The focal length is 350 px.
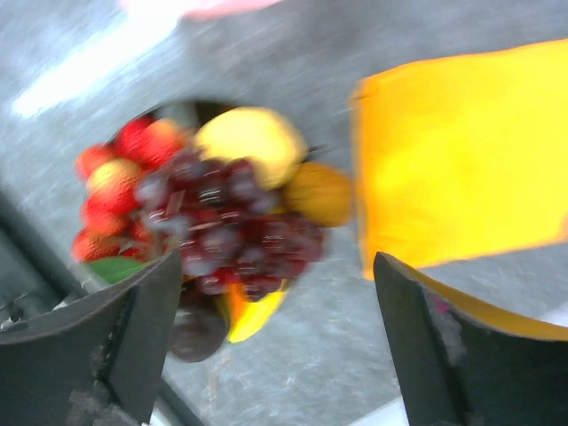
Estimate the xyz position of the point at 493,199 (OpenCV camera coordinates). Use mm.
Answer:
(226, -16, 368)

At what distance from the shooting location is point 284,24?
1.048 ft

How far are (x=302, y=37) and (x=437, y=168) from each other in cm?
18.5

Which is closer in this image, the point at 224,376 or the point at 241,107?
the point at 241,107

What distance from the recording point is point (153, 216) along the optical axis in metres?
0.19

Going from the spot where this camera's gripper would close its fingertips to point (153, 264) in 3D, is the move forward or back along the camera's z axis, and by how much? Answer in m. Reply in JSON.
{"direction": "back", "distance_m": 0.020}

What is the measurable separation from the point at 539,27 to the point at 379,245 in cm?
26.5

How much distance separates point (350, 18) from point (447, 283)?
1.014ft

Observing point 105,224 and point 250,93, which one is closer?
point 105,224

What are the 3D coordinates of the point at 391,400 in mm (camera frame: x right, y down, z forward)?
(143, 244, 450)

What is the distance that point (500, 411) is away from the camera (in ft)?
0.22

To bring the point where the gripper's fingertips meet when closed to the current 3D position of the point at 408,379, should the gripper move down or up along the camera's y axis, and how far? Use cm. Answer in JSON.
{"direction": "down", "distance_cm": 3.3}

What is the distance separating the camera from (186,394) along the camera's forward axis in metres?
0.42

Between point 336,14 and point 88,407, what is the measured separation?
347 millimetres

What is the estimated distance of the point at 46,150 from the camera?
1.090 feet

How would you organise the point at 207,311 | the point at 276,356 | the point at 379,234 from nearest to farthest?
the point at 207,311 → the point at 379,234 → the point at 276,356

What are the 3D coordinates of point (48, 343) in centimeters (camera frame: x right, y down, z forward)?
(-4.4, 2.5, 6.5)

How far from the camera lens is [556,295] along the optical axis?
42.6cm

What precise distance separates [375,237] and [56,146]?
1.088ft

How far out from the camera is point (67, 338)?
0.07 metres

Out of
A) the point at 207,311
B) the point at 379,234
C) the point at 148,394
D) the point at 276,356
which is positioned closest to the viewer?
the point at 148,394

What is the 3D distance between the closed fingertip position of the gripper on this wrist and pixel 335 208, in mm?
161

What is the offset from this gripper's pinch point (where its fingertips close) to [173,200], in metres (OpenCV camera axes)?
(-0.057, -0.028, 0.040)

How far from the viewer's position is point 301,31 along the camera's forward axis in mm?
322

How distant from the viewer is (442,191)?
360mm

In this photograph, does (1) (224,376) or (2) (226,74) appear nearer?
(2) (226,74)

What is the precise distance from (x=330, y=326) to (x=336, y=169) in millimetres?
187
